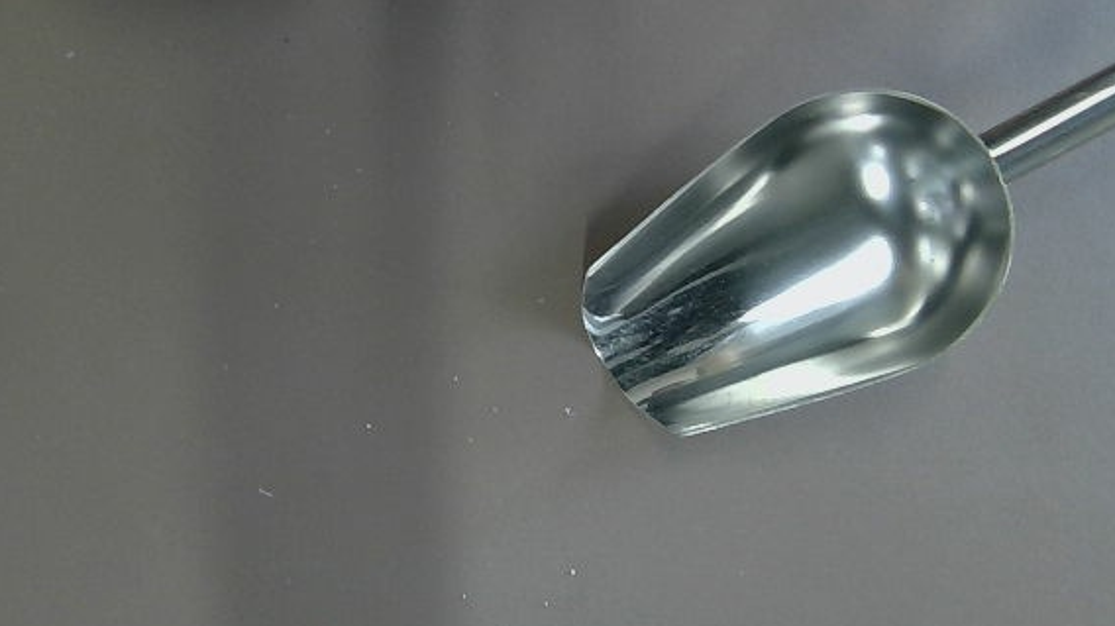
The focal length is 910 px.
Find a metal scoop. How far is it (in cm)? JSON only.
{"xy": [805, 265], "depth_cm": 31.8}
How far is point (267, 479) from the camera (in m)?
0.343
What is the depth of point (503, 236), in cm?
33.6
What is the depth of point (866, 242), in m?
0.314
